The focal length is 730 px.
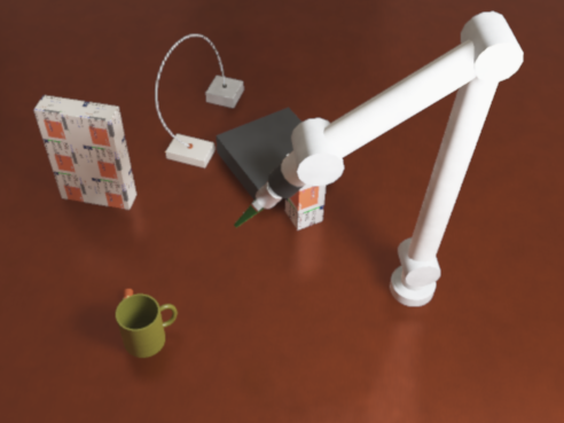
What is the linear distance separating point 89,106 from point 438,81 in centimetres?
84.6

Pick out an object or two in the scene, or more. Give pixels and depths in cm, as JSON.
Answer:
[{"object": "mug", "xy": [140, 318], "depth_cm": 162.5}, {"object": "box", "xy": [87, 150], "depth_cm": 173.0}]

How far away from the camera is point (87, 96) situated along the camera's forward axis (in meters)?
2.154

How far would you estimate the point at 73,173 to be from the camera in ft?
5.918

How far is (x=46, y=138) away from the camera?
1.727m

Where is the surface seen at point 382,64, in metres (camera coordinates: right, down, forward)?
(0.309, -0.453, 2.273)

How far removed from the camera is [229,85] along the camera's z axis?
7.019 ft

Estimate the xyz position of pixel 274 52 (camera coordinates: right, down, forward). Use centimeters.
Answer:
(-2.4, -50.0, 230.8)

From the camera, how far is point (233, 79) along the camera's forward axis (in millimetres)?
2157

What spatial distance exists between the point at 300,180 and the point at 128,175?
0.694 metres

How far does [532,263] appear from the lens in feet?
5.818

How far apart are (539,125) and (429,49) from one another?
44.0cm

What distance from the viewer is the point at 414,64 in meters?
2.275

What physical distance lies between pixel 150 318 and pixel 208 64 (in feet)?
3.088

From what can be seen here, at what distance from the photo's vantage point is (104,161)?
1745mm
